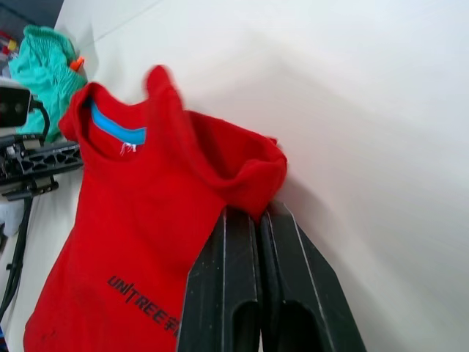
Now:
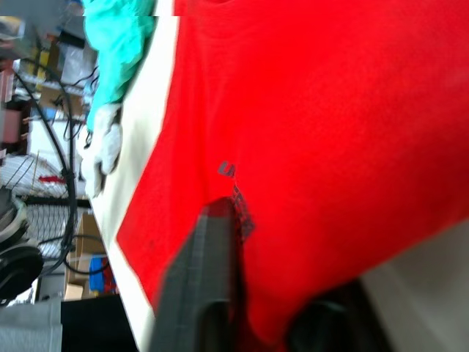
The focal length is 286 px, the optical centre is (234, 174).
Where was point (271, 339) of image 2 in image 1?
out of view
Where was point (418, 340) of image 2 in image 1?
out of view
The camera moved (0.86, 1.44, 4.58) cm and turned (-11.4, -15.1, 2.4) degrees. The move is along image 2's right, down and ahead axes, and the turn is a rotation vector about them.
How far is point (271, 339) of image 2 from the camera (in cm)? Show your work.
Match in image 1: out of view, so can't triangulate
Depth: about 6.2 cm
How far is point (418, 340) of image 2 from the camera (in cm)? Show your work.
Match in image 1: out of view, so can't triangulate
Depth: about 7.2 cm
